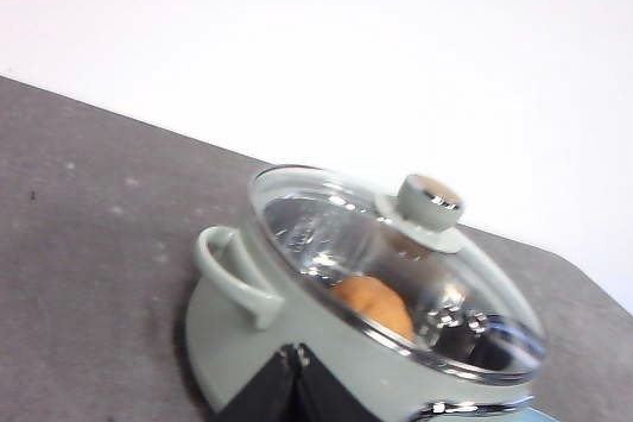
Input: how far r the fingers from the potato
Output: 26.1 centimeters.
